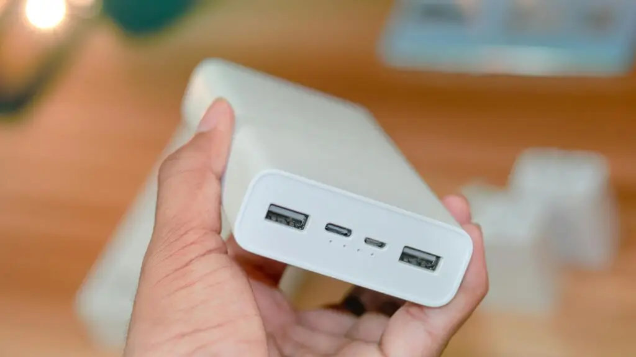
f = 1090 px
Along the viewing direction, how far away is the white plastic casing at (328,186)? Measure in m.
It's about 0.363 metres away.
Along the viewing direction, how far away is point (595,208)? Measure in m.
It's about 0.542 metres away.
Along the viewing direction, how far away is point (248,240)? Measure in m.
It's about 0.366 metres away.
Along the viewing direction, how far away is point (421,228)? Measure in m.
It's about 0.375 metres away.
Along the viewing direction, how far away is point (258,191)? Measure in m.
It's about 0.362 metres away.
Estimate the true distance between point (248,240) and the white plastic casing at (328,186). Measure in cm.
approx 3.2 centimetres
